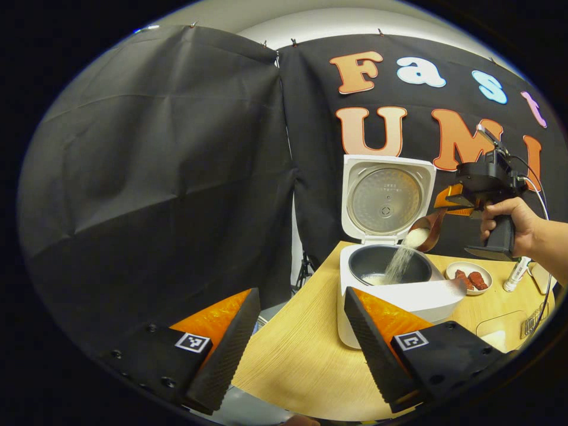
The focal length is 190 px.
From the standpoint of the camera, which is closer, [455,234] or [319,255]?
[455,234]

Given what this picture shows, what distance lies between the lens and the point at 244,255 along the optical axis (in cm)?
81.5

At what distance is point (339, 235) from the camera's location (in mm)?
1036

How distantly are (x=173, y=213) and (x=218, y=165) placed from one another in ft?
0.832

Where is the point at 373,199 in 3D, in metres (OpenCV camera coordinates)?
(0.227, -0.041, 0.444)

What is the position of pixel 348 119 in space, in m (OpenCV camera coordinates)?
(0.302, -0.516, 0.776)

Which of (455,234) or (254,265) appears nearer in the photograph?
(455,234)

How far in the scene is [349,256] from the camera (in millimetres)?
434

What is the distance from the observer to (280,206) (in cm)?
100.7

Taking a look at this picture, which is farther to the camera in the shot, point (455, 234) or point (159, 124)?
point (455, 234)

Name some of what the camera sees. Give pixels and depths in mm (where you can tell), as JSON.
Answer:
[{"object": "light wooden table", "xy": [299, 354], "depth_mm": 290}, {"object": "white rice cooker", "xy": [393, 296], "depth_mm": 245}, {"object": "wooden spoon", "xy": [422, 233]}]

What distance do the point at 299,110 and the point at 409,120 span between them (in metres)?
0.588

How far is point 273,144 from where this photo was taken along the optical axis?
0.894 m

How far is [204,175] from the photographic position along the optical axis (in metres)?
0.594

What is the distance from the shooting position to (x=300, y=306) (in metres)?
0.456

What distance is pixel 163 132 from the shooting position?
43.8 cm

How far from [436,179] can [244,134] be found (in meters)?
0.835

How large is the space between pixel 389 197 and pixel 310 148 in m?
0.651
